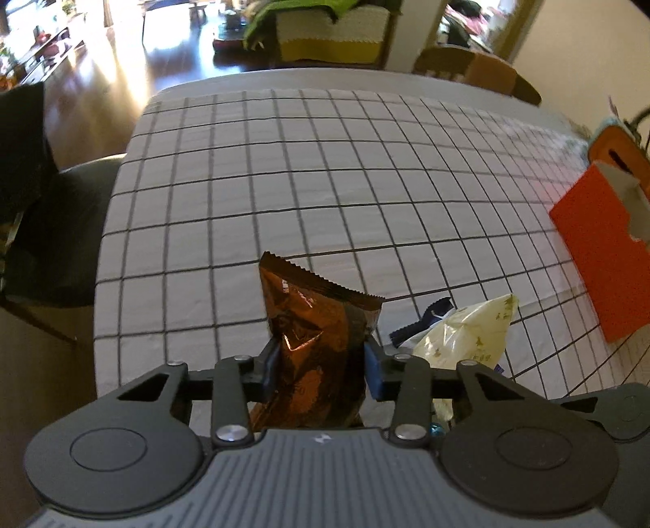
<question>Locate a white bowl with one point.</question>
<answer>Not found.</answer>
<question>At which pixel can you see a wooden chair, and how far away, in cm?</question>
<answer>x=480, y=76, 61.6 cm</answer>
<question>Camera-to-point at x=435, y=146 range, in cm? Number only.</question>
<answer>34.6</answer>
<question>Find a black grid. Give the pixel, then the depth in cm.</question>
<answer>x=326, y=174, 28.8 cm</answer>
